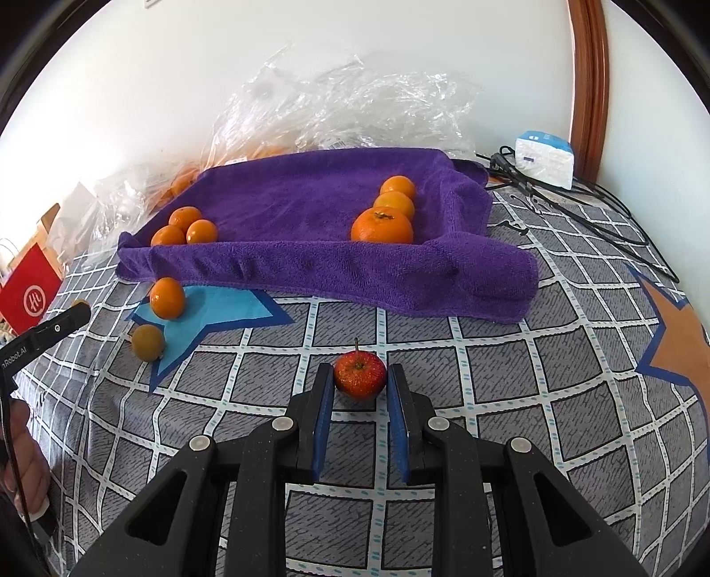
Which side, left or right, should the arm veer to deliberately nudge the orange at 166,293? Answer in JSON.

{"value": "left"}

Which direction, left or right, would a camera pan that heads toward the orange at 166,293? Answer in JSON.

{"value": "left"}

